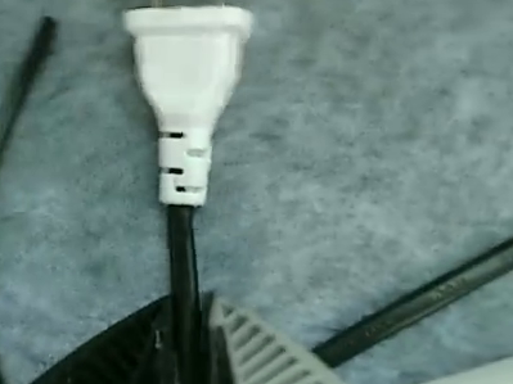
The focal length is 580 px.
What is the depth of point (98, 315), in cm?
16.6
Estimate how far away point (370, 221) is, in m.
0.149
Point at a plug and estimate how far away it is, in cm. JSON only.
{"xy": [187, 61], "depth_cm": 14.0}
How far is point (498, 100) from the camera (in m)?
0.141
